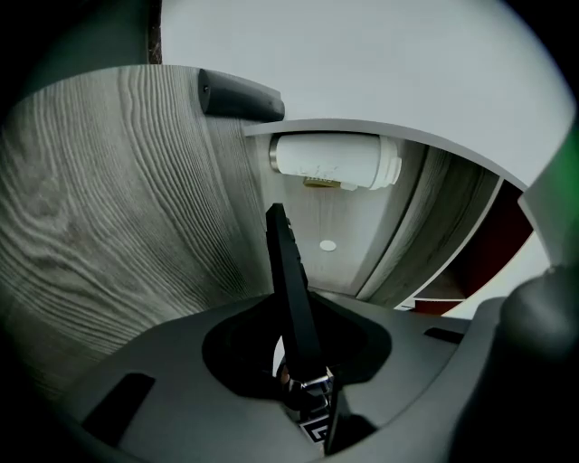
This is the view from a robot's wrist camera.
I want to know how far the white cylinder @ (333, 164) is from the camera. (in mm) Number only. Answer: 178
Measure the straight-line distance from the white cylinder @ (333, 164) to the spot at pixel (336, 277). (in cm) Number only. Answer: 42.8
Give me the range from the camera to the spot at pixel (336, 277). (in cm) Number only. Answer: 48.9
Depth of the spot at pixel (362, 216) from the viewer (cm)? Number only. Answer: 30.0
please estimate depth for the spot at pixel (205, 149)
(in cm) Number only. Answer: 10.0
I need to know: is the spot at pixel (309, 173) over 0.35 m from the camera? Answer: Nope.
